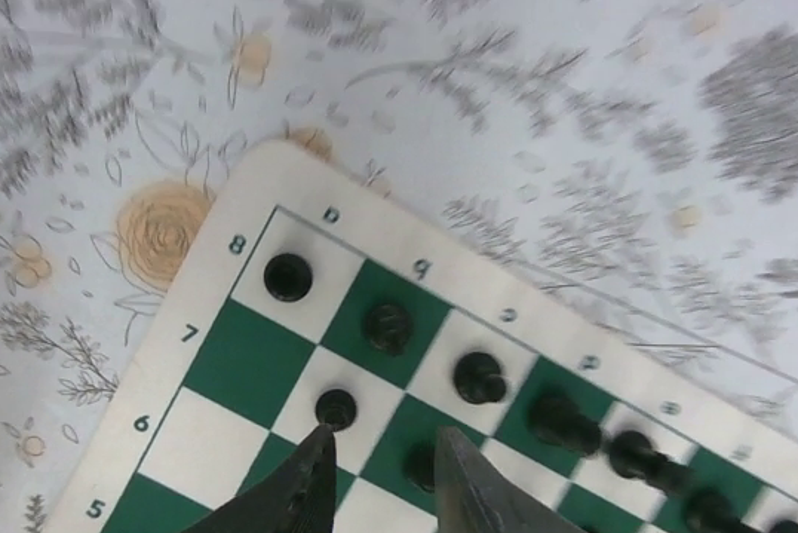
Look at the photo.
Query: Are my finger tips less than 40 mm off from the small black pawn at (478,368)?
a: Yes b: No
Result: b
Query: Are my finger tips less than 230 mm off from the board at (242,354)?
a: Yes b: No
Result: a
